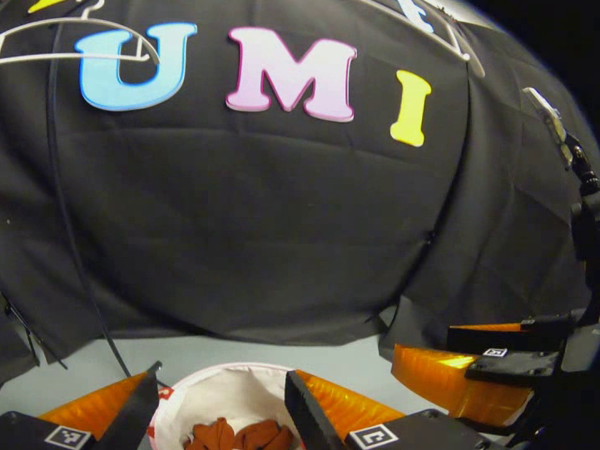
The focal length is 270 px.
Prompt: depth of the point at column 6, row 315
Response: 48.6 cm

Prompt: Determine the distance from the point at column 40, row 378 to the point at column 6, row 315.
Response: 44.0 cm

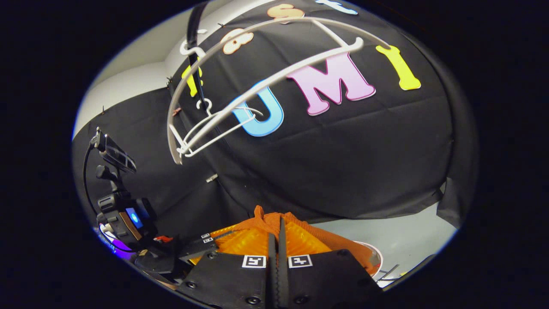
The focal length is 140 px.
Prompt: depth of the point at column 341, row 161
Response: 67.5 cm

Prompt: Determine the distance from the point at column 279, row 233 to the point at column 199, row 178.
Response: 122.4 cm

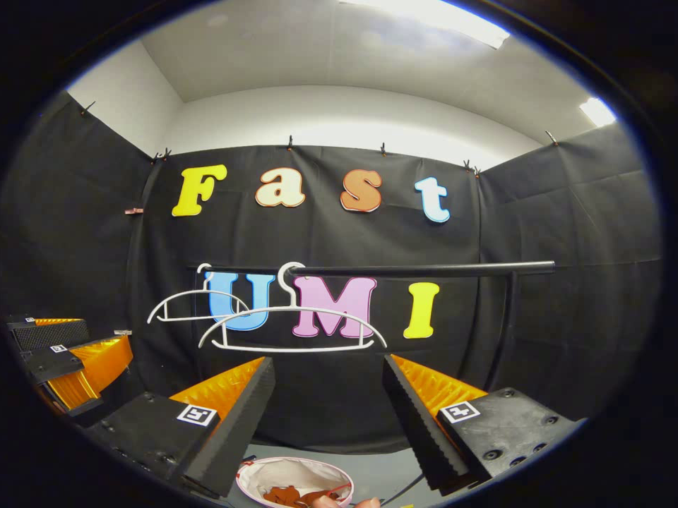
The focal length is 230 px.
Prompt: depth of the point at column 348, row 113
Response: 141.2 cm

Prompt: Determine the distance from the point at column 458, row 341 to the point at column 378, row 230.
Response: 77.7 cm

